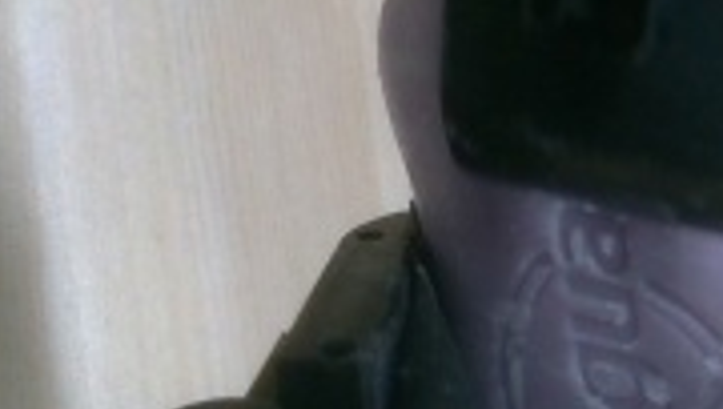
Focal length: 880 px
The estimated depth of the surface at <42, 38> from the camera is 18.0 centimetres.
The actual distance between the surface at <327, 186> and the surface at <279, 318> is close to 3.4 centimetres.
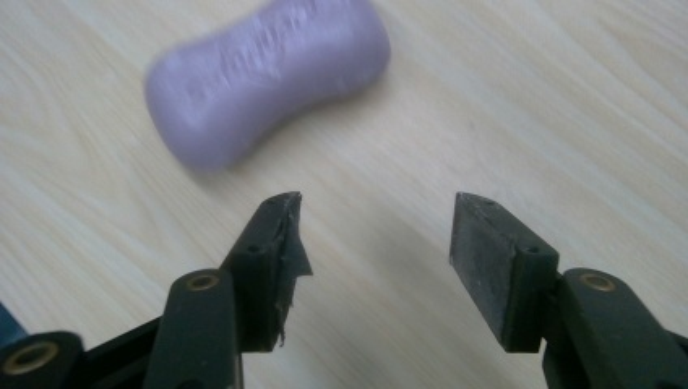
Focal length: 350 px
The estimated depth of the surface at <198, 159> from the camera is 13.7 centimetres.
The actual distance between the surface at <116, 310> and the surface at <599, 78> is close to 22.8 centimetres.
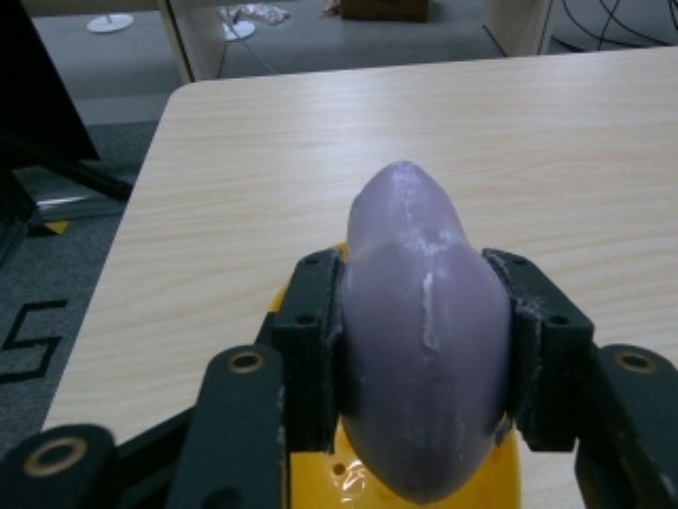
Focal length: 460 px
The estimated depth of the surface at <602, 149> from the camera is 30.9 centimetres.
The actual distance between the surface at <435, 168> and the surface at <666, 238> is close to 14.3 centimetres.
